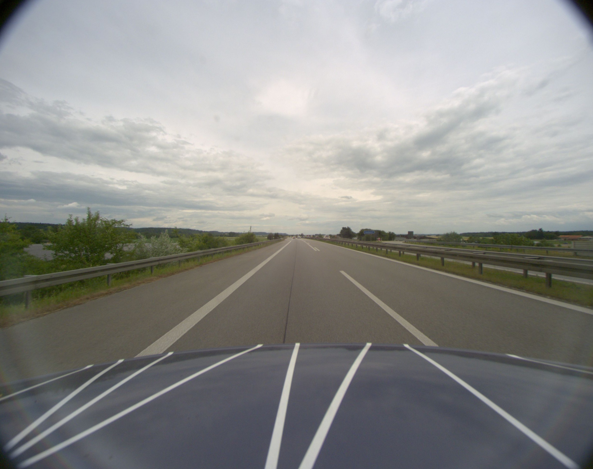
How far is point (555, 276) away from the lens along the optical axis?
4.98m

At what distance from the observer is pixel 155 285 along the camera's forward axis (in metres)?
7.51

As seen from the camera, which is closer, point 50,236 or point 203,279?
point 203,279

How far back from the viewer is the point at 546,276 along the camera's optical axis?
5.16 m

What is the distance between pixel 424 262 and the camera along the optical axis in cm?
1168

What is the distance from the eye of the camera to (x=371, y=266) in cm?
1080

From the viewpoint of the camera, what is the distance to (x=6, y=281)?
663cm

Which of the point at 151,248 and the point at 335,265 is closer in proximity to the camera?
the point at 335,265

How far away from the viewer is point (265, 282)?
299 inches

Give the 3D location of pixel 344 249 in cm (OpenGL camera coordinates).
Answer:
(522, -168, -2294)

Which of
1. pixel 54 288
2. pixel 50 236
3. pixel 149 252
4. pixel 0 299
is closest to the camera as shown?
pixel 0 299

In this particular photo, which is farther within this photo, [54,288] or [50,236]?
[50,236]

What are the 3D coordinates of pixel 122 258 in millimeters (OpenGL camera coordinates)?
(-9565, -1320, -11698)

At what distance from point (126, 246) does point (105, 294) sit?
8.95m

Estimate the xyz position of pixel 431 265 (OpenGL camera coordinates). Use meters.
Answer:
(6.94, -1.59, -10.79)

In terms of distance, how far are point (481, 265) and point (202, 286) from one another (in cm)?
945

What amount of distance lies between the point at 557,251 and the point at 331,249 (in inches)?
753

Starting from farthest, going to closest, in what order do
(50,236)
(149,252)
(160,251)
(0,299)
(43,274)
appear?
(160,251)
(149,252)
(50,236)
(43,274)
(0,299)

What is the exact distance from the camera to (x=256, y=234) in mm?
46472

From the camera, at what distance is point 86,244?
33.6 feet

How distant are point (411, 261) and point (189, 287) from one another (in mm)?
11661

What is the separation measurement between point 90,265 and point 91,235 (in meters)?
1.56

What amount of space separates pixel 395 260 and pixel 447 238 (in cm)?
7451
